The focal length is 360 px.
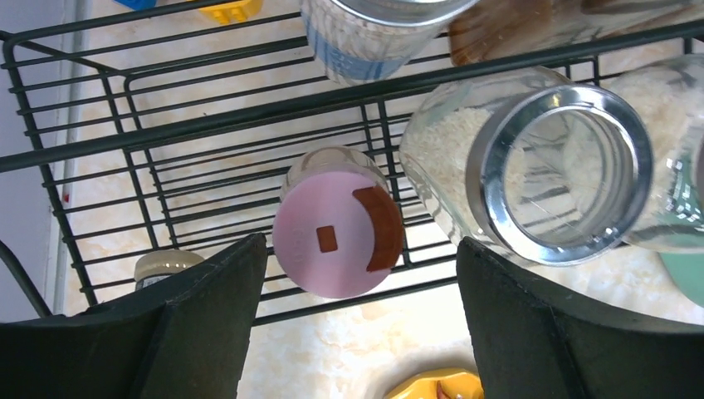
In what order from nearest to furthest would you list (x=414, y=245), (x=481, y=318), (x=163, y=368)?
(x=163, y=368), (x=481, y=318), (x=414, y=245)

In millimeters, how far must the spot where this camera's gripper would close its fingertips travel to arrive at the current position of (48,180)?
207

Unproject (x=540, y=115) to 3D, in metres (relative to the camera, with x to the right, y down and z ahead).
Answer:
(0.066, -0.030, 0.128)

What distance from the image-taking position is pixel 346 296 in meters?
0.127

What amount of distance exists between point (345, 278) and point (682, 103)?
17.3cm

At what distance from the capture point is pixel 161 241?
37.1 cm

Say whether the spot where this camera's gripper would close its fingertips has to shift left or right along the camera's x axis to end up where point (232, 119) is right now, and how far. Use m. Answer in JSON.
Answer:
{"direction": "left", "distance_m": 0.043}

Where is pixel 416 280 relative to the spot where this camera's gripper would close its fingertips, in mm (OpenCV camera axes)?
(65, 71, 251)

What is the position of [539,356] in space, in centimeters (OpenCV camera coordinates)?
(4.1, 3.5, 8.0)

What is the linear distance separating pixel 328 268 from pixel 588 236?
10.1 cm

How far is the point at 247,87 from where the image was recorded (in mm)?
352

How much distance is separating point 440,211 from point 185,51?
0.299 meters

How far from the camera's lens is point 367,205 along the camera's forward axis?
123 millimetres

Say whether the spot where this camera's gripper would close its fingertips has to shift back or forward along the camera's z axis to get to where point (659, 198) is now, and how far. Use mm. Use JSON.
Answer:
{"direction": "forward", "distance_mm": 23}

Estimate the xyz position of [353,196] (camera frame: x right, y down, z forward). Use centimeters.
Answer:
(-0.2, -0.1, 12.2)

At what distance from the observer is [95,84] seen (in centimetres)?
34.4

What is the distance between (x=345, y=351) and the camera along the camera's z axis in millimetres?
409

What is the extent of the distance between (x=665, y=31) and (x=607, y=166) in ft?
0.163

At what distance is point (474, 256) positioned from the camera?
0.125m

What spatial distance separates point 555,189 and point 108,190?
1.317ft

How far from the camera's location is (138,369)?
0.066m

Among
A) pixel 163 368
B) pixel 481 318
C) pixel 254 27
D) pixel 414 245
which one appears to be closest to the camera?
pixel 163 368

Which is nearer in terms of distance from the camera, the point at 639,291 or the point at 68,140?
the point at 68,140

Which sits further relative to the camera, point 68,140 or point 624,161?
point 68,140

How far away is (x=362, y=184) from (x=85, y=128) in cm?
36.2

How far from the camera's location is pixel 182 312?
0.265 ft

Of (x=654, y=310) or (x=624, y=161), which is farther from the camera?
(x=654, y=310)
